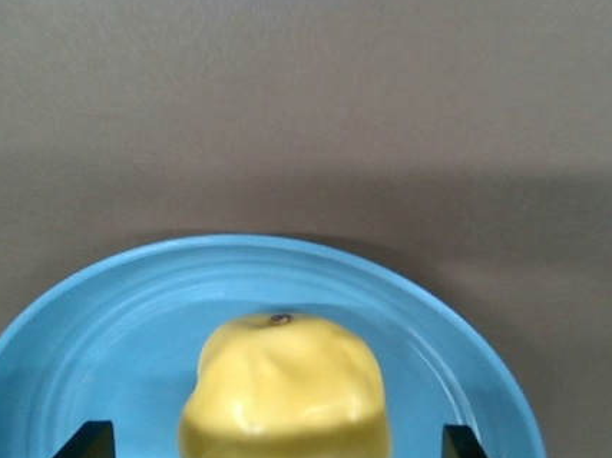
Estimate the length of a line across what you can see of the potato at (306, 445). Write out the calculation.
Physical span ~ 6.0 cm
Edges: (179, 445), (391, 445)
Span in pixels = 391 - 179 = 212 px
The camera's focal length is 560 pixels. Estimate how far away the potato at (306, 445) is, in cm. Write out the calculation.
Depth = focal length * physical span / span in pixels = 560 * 6.0 / 212 = 15.8 cm
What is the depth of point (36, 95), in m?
0.17
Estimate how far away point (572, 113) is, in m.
0.17
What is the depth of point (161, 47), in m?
0.17
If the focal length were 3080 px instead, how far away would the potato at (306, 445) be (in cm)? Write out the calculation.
Depth = focal length * physical span / span in pixels = 3080 * 6.0 / 212 = 87.2 cm
